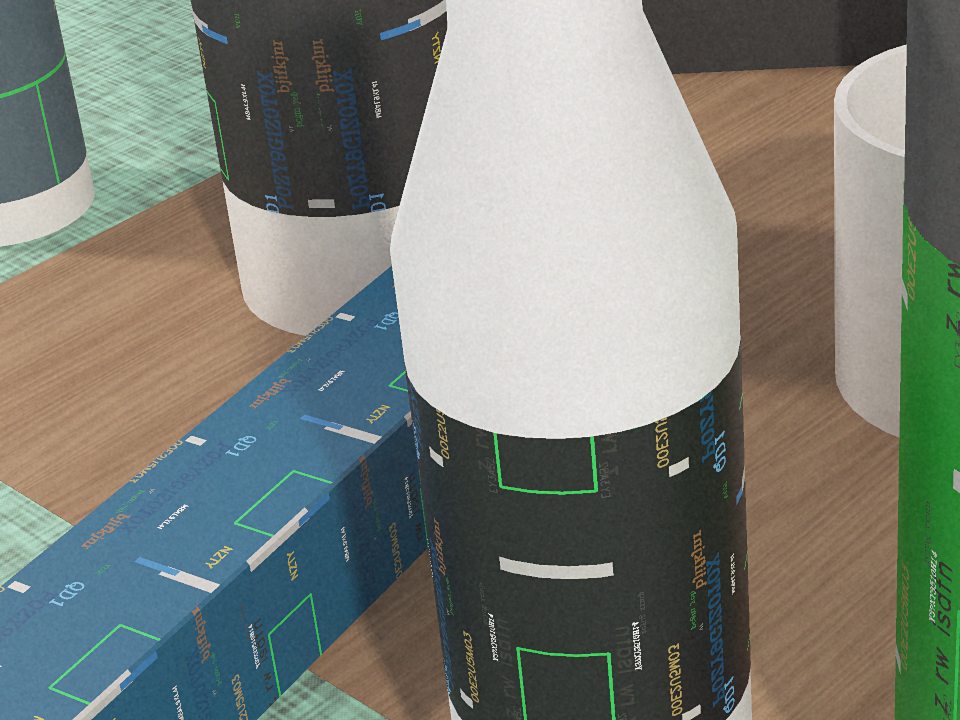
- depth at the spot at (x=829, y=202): 65.1 centimetres
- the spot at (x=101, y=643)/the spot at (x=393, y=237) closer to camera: the spot at (x=393, y=237)
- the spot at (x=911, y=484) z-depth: 35.8 centimetres
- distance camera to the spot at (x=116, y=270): 65.6 centimetres
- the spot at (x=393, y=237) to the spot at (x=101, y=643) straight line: 12.5 centimetres
